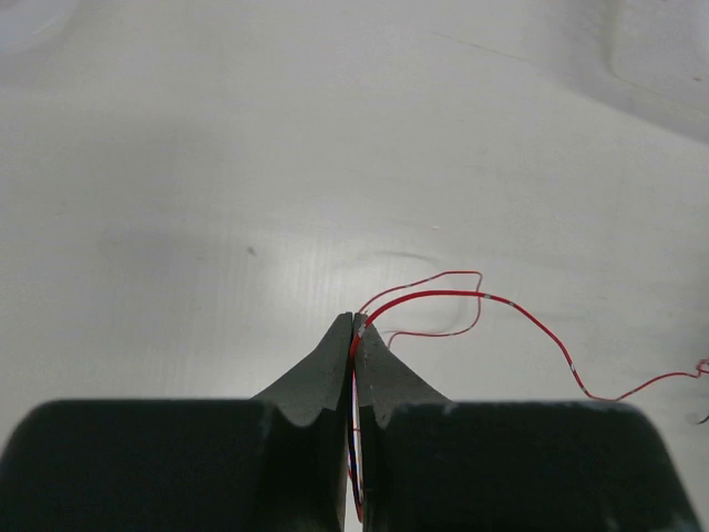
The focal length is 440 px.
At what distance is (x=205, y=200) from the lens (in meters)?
0.28

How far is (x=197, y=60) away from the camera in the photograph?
273mm

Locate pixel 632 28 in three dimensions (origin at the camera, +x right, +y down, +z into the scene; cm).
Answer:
(24.0, -20.7, 34.1)

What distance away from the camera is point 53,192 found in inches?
10.28

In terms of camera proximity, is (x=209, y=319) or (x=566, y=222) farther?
(x=566, y=222)

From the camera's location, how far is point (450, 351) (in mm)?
338

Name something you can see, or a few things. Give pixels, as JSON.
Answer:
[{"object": "red cable", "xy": [525, 311]}]

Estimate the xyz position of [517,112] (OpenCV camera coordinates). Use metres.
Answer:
(0.138, -0.131, 0.330)

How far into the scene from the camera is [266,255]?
296 mm

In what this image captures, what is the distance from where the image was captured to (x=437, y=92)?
1.027 ft

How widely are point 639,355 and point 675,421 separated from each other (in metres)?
0.09

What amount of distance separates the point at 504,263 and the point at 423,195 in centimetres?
8.8

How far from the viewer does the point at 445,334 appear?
335 mm

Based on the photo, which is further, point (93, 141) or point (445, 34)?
point (445, 34)

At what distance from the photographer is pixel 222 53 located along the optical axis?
27.6cm

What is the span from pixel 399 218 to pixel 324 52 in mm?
126

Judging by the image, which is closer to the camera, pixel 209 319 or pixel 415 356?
pixel 209 319

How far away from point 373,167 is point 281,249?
0.09 metres
